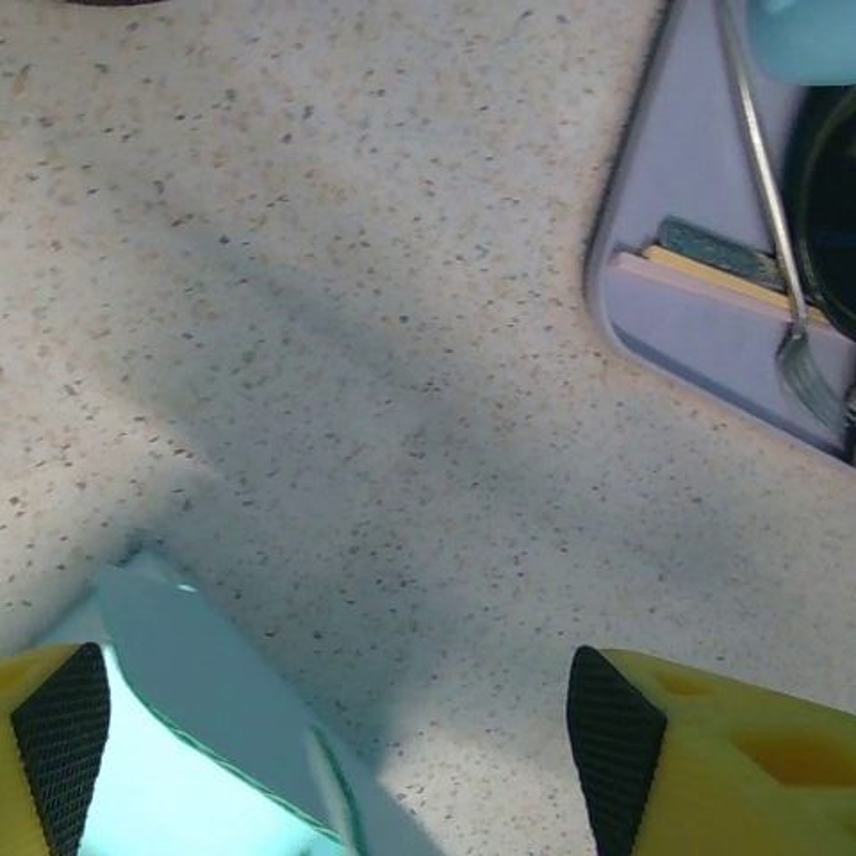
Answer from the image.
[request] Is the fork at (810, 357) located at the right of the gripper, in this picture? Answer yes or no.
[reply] Yes
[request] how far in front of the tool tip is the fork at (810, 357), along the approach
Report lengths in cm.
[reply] 28.1 centimeters
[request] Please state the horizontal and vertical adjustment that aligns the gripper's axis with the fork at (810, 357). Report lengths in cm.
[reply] 25.1 centimeters right / 6.1 centimeters down
